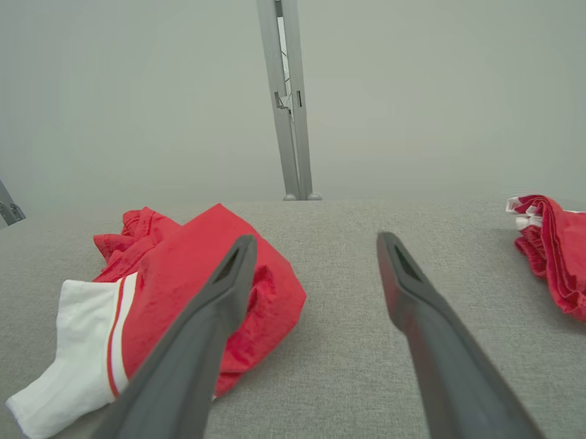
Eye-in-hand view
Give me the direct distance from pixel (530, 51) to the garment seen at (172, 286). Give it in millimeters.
~744 mm
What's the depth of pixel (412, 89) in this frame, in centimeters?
~63.2 cm
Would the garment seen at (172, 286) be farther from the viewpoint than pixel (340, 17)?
no
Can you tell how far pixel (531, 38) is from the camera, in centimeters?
~54.1 cm
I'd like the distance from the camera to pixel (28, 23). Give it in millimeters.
~712 mm
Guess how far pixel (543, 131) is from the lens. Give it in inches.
~24.4 in
